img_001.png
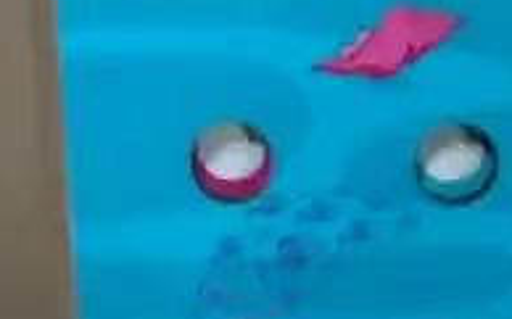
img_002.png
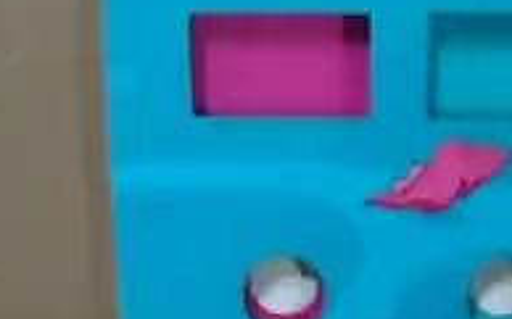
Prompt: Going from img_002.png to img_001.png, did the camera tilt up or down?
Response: down

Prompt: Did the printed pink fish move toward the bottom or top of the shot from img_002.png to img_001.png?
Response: top

